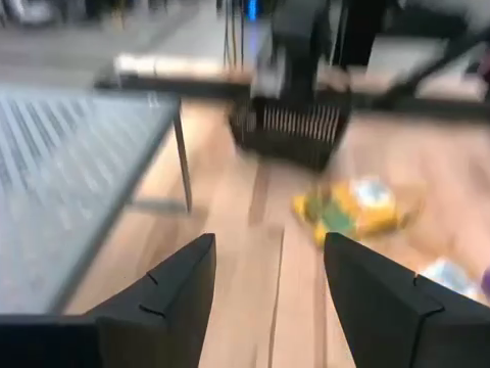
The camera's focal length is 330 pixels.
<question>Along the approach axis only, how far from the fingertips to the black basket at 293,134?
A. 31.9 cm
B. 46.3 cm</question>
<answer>A</answer>
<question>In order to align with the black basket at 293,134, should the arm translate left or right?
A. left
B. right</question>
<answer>B</answer>
